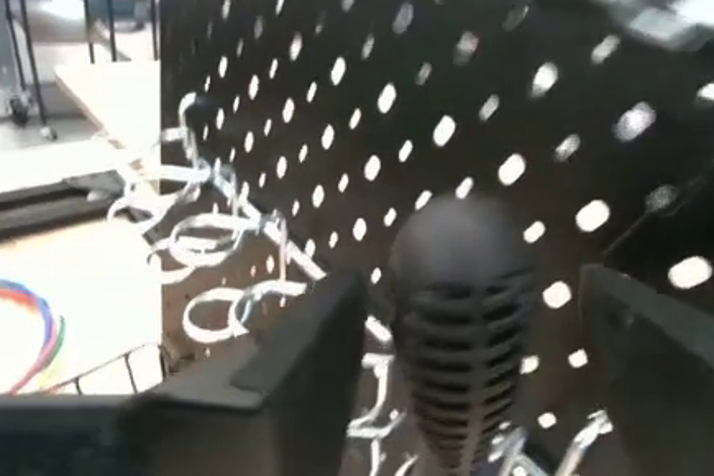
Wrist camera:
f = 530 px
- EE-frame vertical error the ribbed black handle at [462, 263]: up by 1.8 cm
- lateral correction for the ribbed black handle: left by 0.5 cm
